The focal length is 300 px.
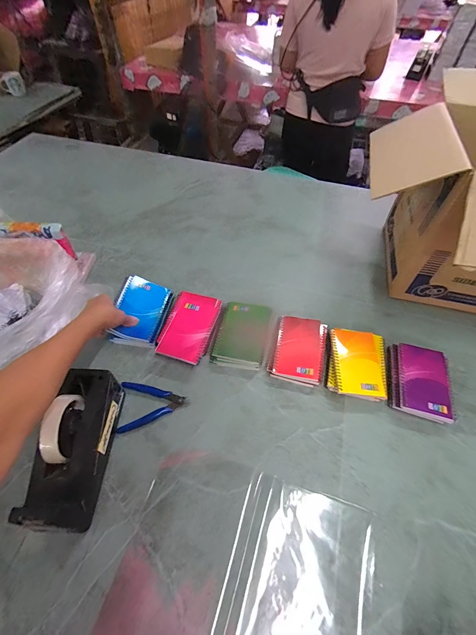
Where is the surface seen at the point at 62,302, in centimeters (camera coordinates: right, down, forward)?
(-32.9, -2.7, 55.8)

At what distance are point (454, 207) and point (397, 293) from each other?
0.217 m

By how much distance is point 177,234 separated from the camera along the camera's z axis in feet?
2.574

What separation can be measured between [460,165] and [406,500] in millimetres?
520

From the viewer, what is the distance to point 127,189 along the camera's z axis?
94.2 cm

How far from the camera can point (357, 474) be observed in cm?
46.0

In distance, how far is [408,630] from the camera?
1.191ft

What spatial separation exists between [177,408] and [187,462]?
0.090 meters

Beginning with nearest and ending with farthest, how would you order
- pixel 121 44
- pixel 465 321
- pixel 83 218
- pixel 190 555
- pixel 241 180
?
pixel 190 555
pixel 465 321
pixel 83 218
pixel 241 180
pixel 121 44

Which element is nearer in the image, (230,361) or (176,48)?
(230,361)

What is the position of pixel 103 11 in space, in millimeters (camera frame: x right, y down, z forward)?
(-822, -1862, 1809)

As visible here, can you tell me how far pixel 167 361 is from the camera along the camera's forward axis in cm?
57.0

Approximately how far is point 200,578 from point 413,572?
0.282 meters

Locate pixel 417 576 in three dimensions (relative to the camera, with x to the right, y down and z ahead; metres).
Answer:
(0.238, 0.342, 0.393)

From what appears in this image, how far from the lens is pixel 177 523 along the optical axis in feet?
1.386

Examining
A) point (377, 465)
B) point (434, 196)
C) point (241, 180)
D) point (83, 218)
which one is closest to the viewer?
point (377, 465)

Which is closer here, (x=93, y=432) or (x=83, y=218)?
(x=93, y=432)

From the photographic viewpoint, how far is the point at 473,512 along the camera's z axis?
17.06 inches

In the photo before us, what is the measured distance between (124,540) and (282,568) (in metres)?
0.218

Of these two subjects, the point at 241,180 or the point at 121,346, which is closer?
the point at 121,346

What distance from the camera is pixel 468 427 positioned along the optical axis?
0.506 m

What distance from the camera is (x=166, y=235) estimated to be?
2.574 feet

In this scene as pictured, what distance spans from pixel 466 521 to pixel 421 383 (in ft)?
0.656
